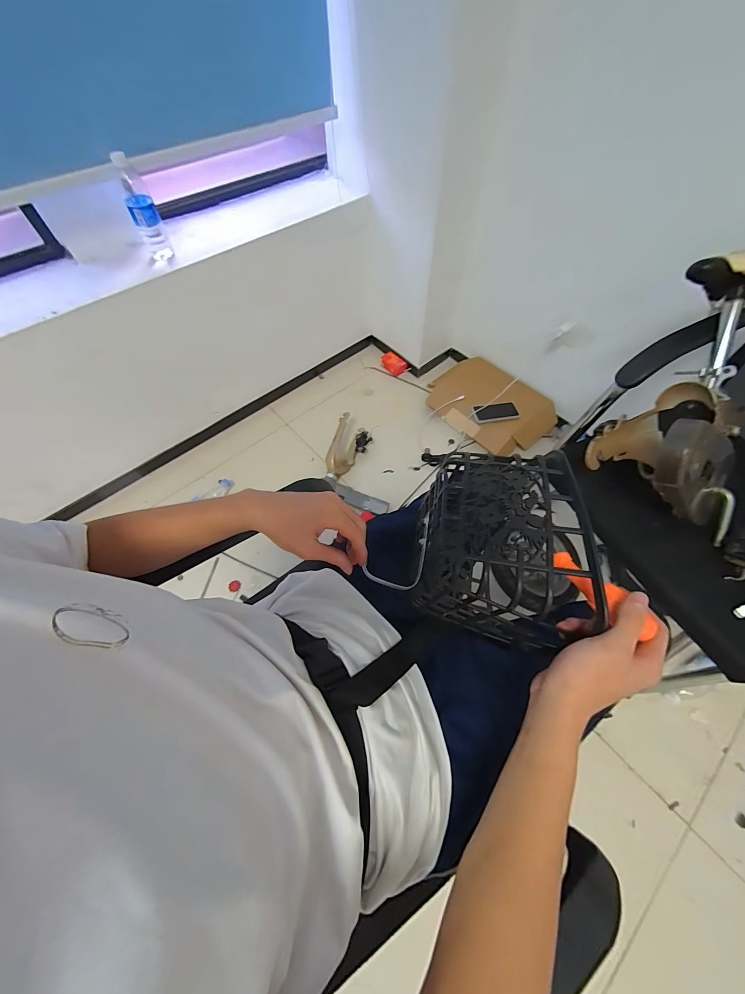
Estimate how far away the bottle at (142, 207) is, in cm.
87.3
